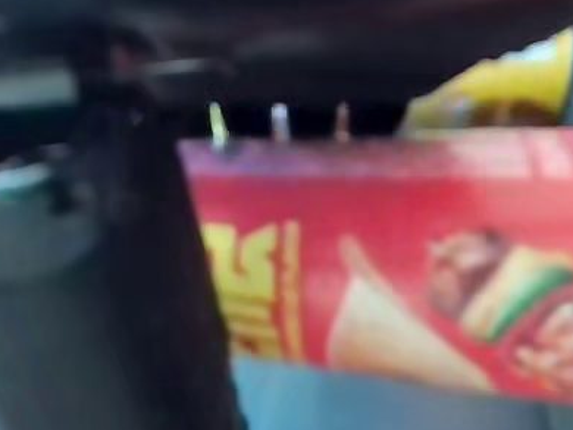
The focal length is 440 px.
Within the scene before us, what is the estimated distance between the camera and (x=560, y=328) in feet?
0.260

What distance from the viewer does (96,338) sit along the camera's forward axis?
6.8 centimetres

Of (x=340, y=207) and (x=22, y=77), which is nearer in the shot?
(x=22, y=77)

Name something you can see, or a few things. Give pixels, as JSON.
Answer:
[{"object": "red can", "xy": [489, 266]}]

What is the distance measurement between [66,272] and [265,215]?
0.040m

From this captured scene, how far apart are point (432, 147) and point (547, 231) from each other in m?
0.025

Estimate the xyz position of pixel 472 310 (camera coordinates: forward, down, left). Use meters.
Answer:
(0.082, 0.018, -0.035)

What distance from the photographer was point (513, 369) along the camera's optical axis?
85 mm

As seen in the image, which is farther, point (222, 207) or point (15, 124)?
point (222, 207)

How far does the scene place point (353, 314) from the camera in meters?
0.088

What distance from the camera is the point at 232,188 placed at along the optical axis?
0.093m

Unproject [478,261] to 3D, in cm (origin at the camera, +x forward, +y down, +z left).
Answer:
(8.0, 0.9, -3.5)

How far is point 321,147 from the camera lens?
9.1 cm

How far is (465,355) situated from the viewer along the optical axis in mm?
86

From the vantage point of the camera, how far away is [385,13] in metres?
0.051

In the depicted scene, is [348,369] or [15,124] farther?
[348,369]

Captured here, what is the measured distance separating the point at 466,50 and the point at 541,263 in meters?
0.041
